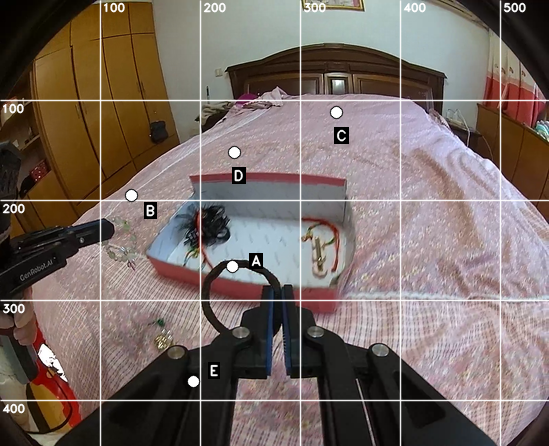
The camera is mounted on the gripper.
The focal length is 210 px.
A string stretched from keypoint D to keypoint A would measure 63 cm.
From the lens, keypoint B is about 53 cm away.
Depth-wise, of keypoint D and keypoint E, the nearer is keypoint E.
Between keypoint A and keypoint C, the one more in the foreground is keypoint A.
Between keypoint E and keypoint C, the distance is 131 cm.
